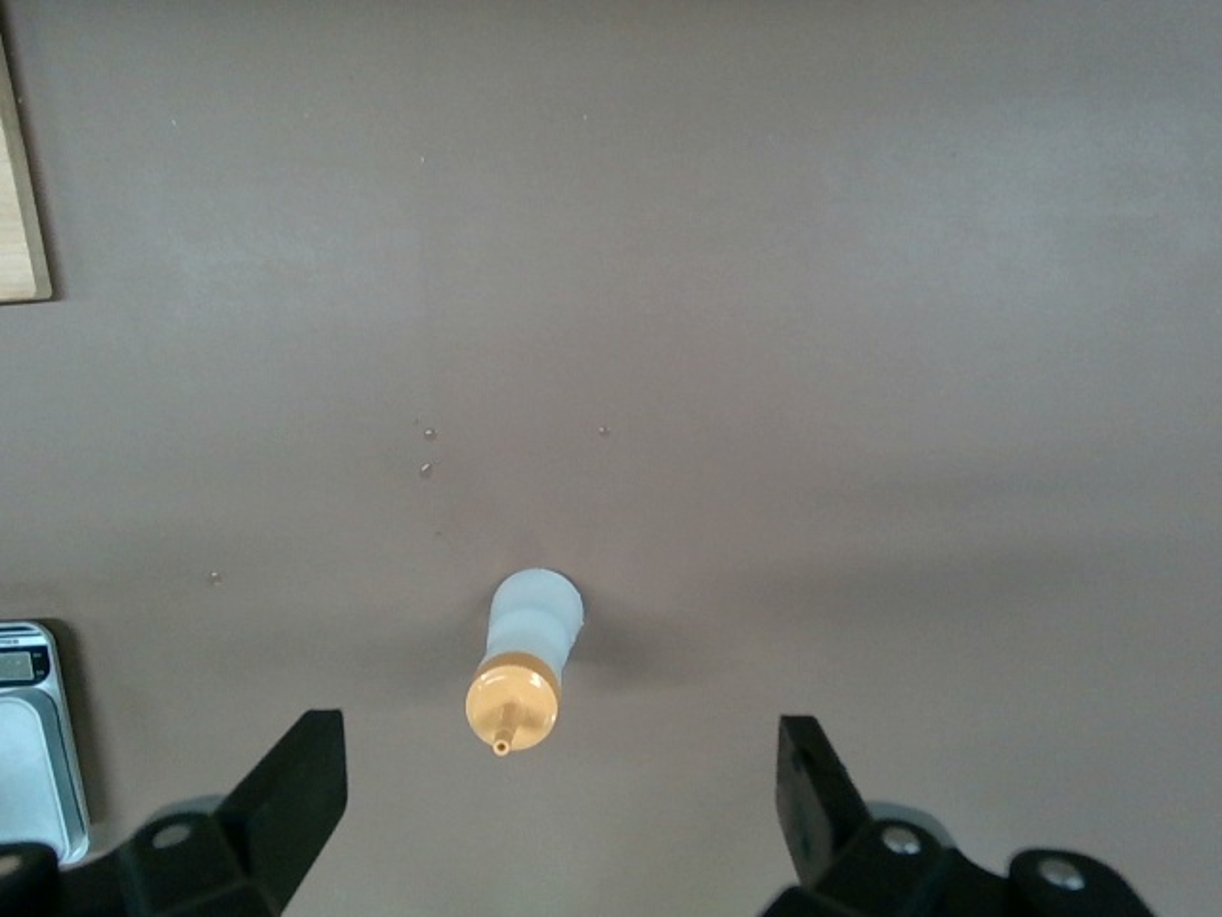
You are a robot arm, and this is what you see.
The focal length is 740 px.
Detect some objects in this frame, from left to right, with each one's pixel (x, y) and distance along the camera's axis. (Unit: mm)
light wooden board: [23, 268], 526 mm
digital kitchen scale: [41, 788], 564 mm

